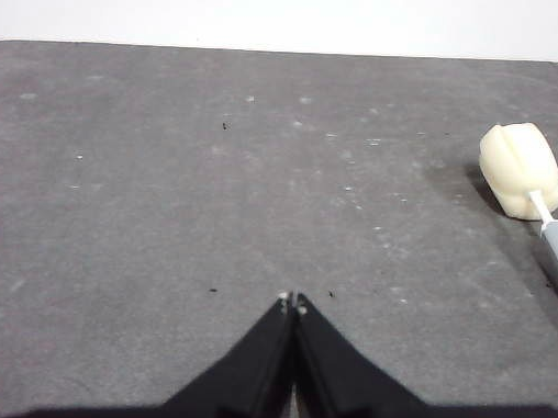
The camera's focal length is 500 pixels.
1. Which sits in front relative to the camera, the point at (361, 128) or the point at (76, 331)?
The point at (76, 331).
2. What distance separates the point at (58, 316) from the camera?
About 11.1 inches.
3. Who's farther from the camera here, the point at (68, 258) or the point at (162, 373)?
The point at (68, 258).
4. Is the distance from the camera to the point at (400, 104) smaller than the distance from the camera to the point at (375, 29)? True or false?
True.
